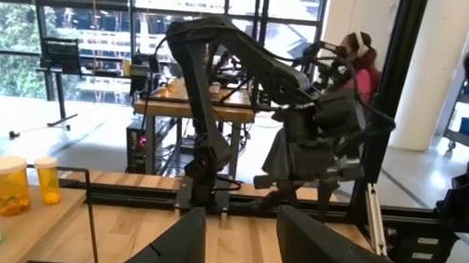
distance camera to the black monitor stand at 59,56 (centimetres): 371
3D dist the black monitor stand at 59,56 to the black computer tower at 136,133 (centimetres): 200
